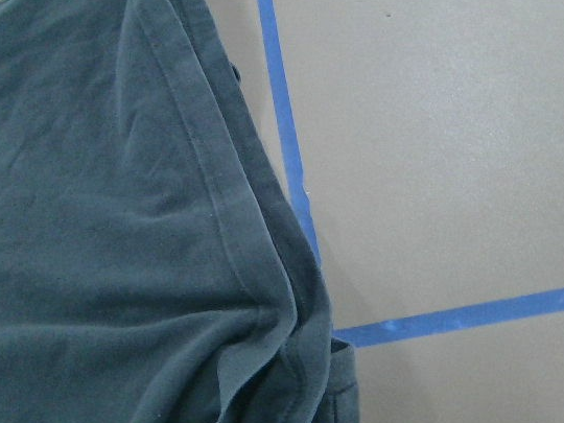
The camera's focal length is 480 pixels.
> Which is further off, pixel (439, 78) or pixel (369, 365)?
pixel (439, 78)
> the depth at pixel (18, 178)? Measure in m.
0.303 m
> Find the depth of pixel (537, 205). Measure in m.
0.231 m
> Please report the distance between the lens and pixel (272, 330). Measure in m.
0.220 m
> From the camera's point of view, is pixel (32, 378) more than 0.5 m away? (Y/N)
N
